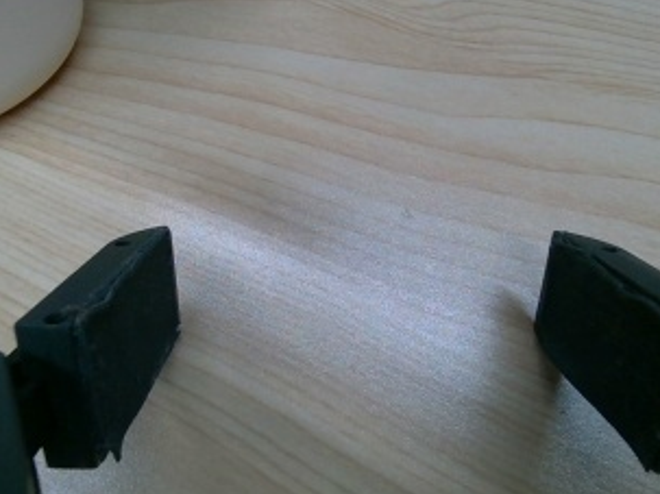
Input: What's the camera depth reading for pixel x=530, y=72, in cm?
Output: It's 14.2 cm away.
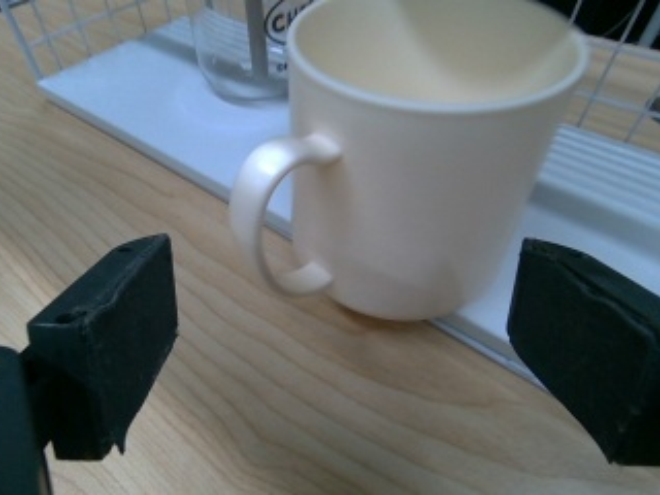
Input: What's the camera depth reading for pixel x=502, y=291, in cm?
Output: It's 17.9 cm away.
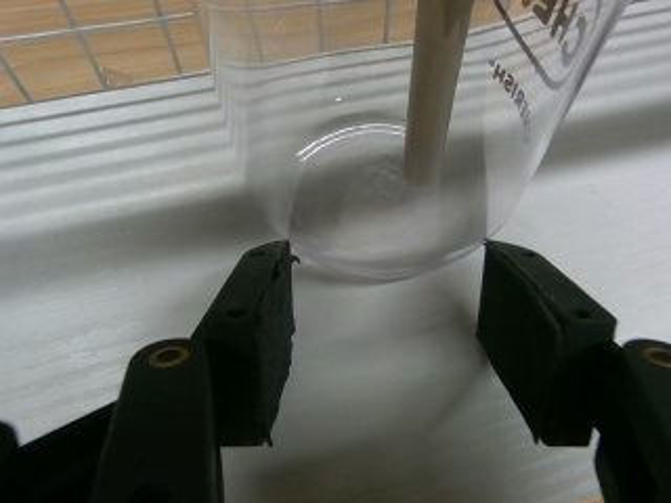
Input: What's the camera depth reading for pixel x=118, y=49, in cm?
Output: It's 18.7 cm away.
